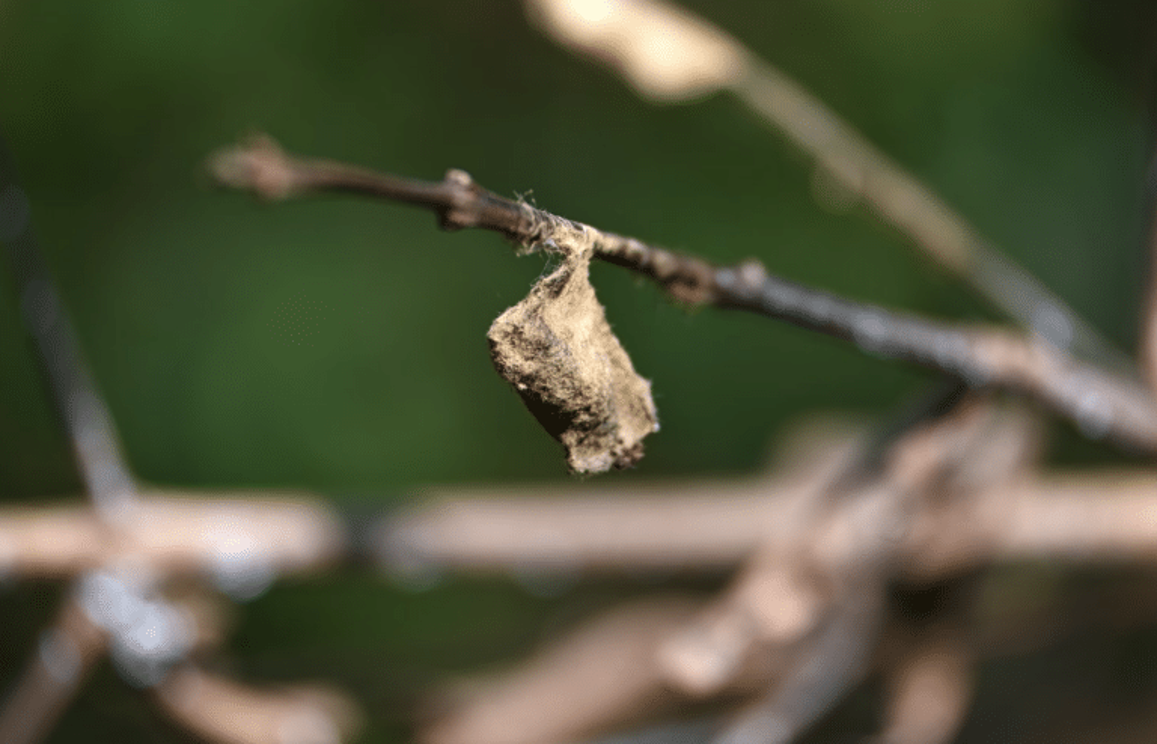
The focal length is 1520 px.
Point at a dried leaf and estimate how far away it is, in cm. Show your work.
Pixel: (576, 366)
Endpoints: (555, 240), (615, 466)
Apparent size = √((615 - 555)² + (466 - 240)²) = 234 px
Real size ≈ 1.9 cm
Depth = focal length · real size / apparent size = 1520 · 1.9 / 234 = 12.3 cm
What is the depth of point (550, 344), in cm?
12.1
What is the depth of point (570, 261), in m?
0.121
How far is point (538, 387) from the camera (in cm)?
12.1
